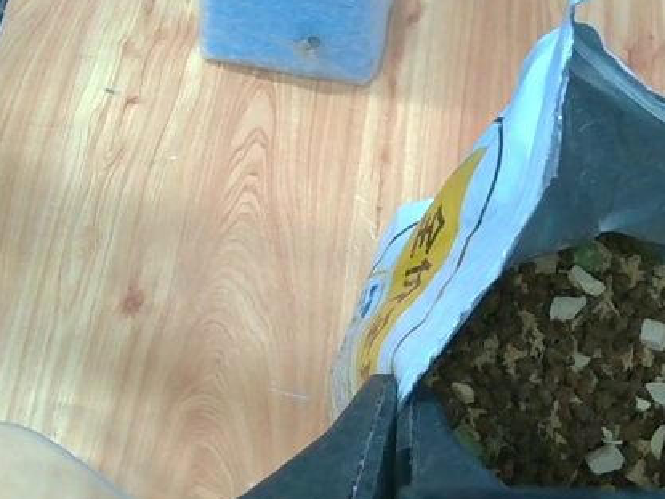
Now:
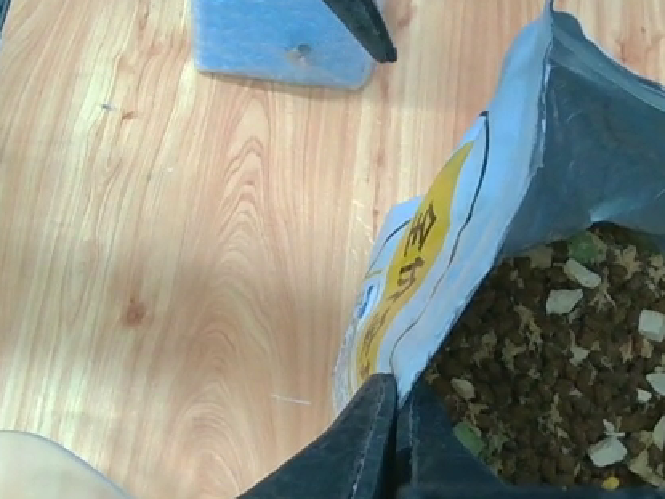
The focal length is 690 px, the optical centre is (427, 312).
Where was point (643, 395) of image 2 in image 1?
[642, 404]
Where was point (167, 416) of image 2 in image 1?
[162, 407]
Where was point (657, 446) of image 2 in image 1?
[654, 455]
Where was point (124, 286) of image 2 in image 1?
[122, 274]
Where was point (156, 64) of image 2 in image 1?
[162, 50]
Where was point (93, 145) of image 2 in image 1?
[95, 129]
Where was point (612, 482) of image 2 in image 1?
[609, 488]
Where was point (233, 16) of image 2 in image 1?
[243, 5]
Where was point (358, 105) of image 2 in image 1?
[364, 99]
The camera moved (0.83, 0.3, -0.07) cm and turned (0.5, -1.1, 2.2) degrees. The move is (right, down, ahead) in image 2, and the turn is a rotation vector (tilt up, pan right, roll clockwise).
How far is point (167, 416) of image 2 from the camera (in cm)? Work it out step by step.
Same point in image 1: (162, 407)
Lens distortion: small
With the camera's turn undone = (162, 407) rotated by (-0.5, 1.1, -2.2) degrees = (181, 422)
Shift in x = 181 - 167 = 14 px
Pixels from centre = 181 - 427 = -246 px
Depth = (focal length * move right - pixels from centre * move ahead) / shift = (690 * 0.83 - (-246) * (-0.07)) / 14 = (572.7 - 17.22) / 14 = 555.48 / 14 = 39.7 cm
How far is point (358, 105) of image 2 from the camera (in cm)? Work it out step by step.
Same point in image 1: (364, 99)
Lens distortion: small
With the camera's turn undone = (364, 99) rotated by (-0.5, 1.1, -2.2) degrees = (370, 108)
Shift in x = 370 - 358 = 12 px
Pixels from centre = 370 - 427 = -57 px
Depth = (focal length * move right - pixels from centre * move ahead) / shift = (690 * 0.83 - (-57) * (-0.07)) / 12 = (572.7 - 3.99) / 12 = 568.71 / 12 = 47.4 cm
